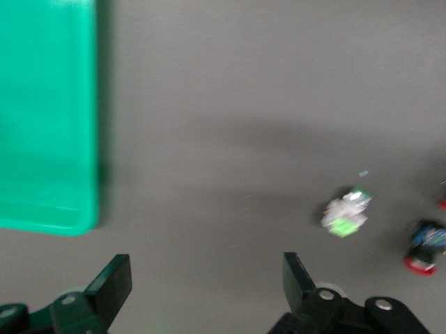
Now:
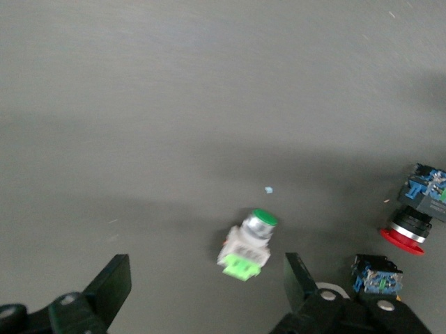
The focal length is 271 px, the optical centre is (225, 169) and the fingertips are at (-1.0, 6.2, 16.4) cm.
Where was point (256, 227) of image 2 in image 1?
[356, 199]
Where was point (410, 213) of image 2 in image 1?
out of view
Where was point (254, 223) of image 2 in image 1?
[353, 197]
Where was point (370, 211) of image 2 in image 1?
[432, 188]
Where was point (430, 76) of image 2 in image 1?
out of view
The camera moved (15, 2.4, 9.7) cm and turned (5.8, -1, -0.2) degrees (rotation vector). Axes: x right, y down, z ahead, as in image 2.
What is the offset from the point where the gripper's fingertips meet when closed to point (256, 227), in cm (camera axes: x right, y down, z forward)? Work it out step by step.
In image 1: (356, 199)
Lens distortion: small
Without the rotation = (356, 199) rotated by (-5.8, 1, 0.2) degrees = (364, 228)
Parallax in x = 364 - 256 = 108 px
Pixels from centre = 364 - 225 = 139 px
Depth = (focal length * move right - pixels from centre * move ahead) / parallax = (271 * 15 - 139 * 9.7) / 108 = (4065 - 1348.3) / 108 = 2716.7 / 108 = 25.2 cm
Right of the camera = (x - centre x) * depth / focal length = (256 - 225) * 25.2 / 271 = 2.9 cm
Down from the camera = (y - centre y) * depth / focal length = (227 - 169) * 25.2 / 271 = 5.4 cm
From the fingertips = (right, down, depth) - fingertips = (2.9, 5.4, 25.2) - (-1.0, 6.2, 16.4) = (3.9, -0.8, 8.8) cm
Between the fingers? no
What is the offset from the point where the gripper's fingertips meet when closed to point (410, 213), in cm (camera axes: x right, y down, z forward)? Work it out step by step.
In image 1: out of view, so can't triangulate
Depth ≈ 24.7 cm
Right of the camera ≈ 17.1 cm
Down from the camera ≈ 4.0 cm
From the fingertips = (right, down, depth) - fingertips = (17.1, 4.0, 24.7) - (-1.0, 6.2, 16.4) = (18.1, -2.2, 8.3) cm
Between the fingers? no
